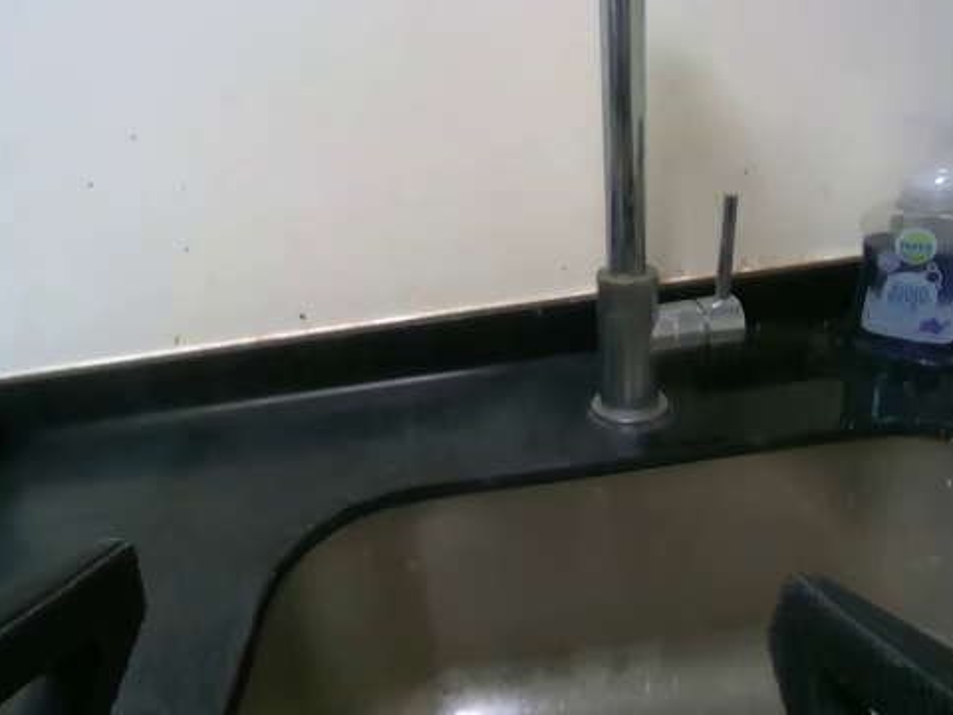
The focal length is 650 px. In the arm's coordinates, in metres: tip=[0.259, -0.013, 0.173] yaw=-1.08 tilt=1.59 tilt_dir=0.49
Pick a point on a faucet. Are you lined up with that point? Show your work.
Faucet: at (622, 221)
Spot straight below the gripper: below the image
Error right in the image: about 0.085 m
Error up in the image: about 0.306 m
Image right, in the arm's axes = (cos(yaw), sin(yaw)) = (cos(-1.08), sin(-1.08)) = (0.471, -0.882)
Image up, in the arm's axes = (-sin(yaw), cos(yaw)) = (0.882, 0.471)
Move = error right * image right + error up * image up = 0.085 * (0.471, -0.882) + 0.306 * (0.882, 0.471) = (0.310, 0.069) m
Goal = tip + move = (0.259, -0.013) + (0.310, 0.069) = (0.569, 0.056) m
Length of the move = sqrt(0.310^2 + 0.069^2) = 0.318 m
Lined up (within 0.02 m)? 0.318 >= 0.02, so no
